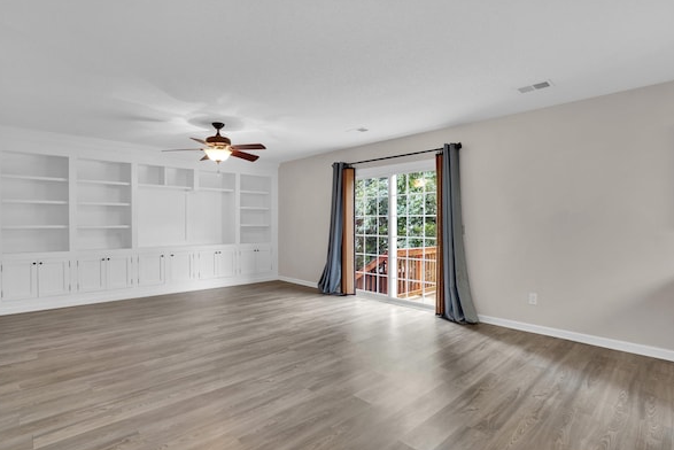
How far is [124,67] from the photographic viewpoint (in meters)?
2.93

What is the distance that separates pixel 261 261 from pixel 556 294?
5645mm

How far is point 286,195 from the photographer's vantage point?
7.72 meters

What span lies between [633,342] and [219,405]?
3948 millimetres

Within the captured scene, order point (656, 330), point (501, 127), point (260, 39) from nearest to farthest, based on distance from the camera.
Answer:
point (260, 39)
point (656, 330)
point (501, 127)

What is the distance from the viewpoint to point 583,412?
94.2 inches

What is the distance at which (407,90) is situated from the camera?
3.52 metres

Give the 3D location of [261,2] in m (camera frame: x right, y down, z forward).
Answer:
(-0.46, -1.36, 2.13)

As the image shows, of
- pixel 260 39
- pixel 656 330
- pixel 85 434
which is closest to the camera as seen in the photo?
pixel 85 434

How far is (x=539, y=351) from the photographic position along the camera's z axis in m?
3.53

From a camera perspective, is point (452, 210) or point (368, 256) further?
point (368, 256)

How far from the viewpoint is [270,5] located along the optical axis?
2.15 m

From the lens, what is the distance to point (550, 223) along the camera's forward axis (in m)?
4.02

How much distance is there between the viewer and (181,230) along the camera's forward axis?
22.5 feet

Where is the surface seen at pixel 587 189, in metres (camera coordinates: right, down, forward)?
(2.71, -0.38, 3.77)

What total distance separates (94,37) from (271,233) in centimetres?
563

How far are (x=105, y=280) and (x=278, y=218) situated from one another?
11.7 ft

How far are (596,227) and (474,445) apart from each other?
2876mm

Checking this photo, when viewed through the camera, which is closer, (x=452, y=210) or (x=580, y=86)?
(x=580, y=86)

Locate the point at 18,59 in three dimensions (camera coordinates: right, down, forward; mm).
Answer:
(-2565, -1337, 2771)

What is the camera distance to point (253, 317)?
4.76m

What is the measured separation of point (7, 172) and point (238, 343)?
4.63m

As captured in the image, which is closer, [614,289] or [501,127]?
[614,289]
